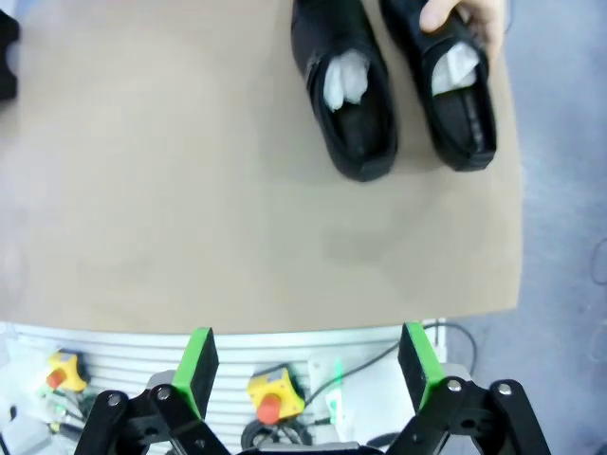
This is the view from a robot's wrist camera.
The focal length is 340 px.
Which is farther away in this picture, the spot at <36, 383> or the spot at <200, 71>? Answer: the spot at <36, 383>
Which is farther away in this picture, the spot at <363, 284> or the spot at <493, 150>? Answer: the spot at <363, 284>
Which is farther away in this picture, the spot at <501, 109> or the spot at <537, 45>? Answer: the spot at <537, 45>
